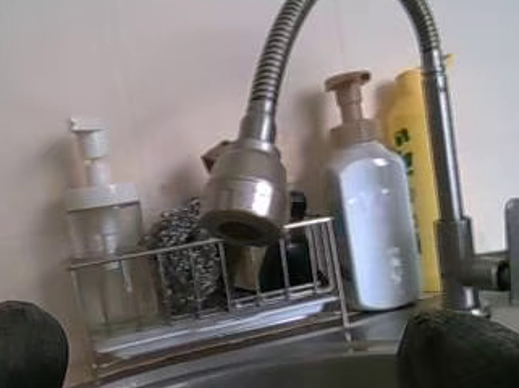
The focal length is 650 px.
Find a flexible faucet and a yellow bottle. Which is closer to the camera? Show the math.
Flexible faucet: at (246, 188), depth ~ 28.9 cm
Yellow bottle: at (405, 118), depth ~ 54.1 cm
Depths: 28.9 < 54.1
Closer to the camera: flexible faucet
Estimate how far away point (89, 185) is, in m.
0.488
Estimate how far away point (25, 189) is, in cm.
51.8
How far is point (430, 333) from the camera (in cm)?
9.5
